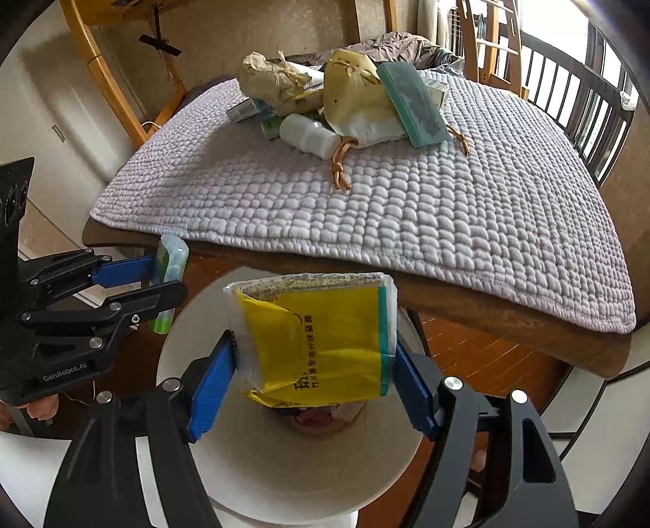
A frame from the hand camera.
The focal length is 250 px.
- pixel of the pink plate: Not visible.
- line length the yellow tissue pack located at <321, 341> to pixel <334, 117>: 0.188 m.
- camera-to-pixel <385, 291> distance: 0.096 m.
